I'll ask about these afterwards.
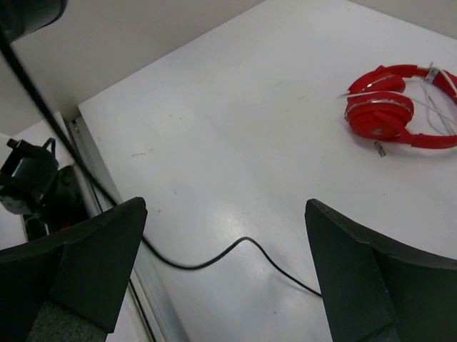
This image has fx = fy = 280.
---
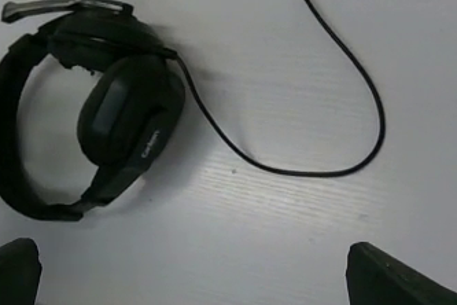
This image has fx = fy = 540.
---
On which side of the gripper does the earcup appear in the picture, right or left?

left

